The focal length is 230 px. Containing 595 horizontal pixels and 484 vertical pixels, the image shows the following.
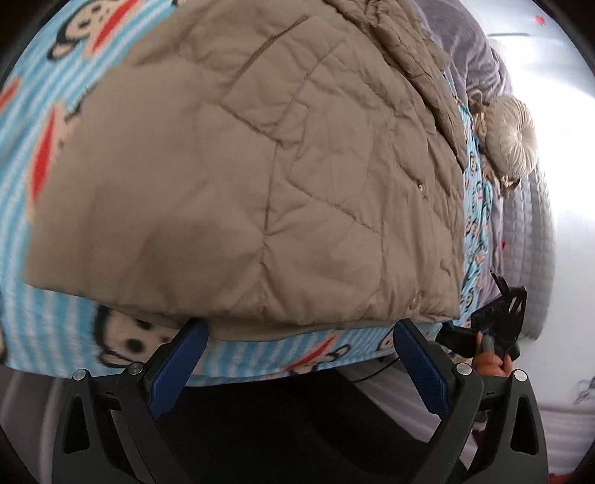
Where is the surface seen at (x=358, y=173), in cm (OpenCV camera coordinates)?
(4.2, -5.7, 15.1)

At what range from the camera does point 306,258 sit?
12.3cm

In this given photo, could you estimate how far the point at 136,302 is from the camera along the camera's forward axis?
74mm

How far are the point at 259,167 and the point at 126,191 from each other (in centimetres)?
6.4

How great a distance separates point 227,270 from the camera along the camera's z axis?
96mm

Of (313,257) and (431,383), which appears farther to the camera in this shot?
(313,257)

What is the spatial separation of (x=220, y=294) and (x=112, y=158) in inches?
2.92

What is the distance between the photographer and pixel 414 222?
19.8 cm

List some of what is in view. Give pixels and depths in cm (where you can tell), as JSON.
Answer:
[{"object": "pale fur pompom", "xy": [510, 138]}, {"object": "tan quilted jacket", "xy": [242, 179], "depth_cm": 10.1}, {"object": "blue striped blanket", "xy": [41, 156]}, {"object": "grey throw", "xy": [469, 56]}]

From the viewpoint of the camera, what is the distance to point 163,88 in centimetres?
7.1

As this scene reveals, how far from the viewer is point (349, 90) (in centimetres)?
14.3

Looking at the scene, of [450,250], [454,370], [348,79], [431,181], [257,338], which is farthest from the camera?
[450,250]

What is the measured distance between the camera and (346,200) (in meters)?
0.144

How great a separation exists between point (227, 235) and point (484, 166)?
107.0cm

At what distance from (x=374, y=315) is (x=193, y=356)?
13.1cm

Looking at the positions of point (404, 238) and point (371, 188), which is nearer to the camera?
point (371, 188)

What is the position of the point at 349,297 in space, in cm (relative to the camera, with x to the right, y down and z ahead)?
(3.2, 2.8, 14.1)

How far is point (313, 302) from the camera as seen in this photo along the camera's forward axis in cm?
12.4
